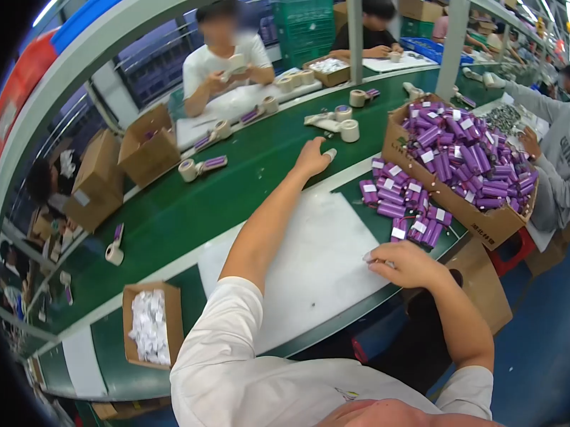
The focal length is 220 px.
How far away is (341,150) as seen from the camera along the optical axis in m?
0.63

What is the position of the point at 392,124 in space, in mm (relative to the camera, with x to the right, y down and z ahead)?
(246, -211, 438)

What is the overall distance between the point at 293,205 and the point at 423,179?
1.018 ft

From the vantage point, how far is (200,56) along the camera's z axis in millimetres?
781

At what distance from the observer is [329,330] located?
390 millimetres

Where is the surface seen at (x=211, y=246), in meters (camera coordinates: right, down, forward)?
(-0.187, 0.083, 0.529)

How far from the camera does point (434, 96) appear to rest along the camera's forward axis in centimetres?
44.8

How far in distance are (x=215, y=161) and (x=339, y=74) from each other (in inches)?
25.67

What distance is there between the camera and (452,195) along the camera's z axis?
0.40 m

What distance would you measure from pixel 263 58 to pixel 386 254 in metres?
1.07

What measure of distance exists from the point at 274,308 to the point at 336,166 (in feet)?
1.38

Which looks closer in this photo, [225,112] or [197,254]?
[197,254]

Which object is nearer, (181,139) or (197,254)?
(197,254)

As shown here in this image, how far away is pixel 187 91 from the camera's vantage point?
890 millimetres

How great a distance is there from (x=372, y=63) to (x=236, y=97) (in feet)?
2.53

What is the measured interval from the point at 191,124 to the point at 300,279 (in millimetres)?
790

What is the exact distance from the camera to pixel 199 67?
2.669 ft

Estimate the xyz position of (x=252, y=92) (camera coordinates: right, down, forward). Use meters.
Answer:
(-0.162, -0.543, 0.876)

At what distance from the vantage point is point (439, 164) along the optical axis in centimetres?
38.8

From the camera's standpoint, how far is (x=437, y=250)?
42.3cm

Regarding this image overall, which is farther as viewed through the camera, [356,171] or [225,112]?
[225,112]
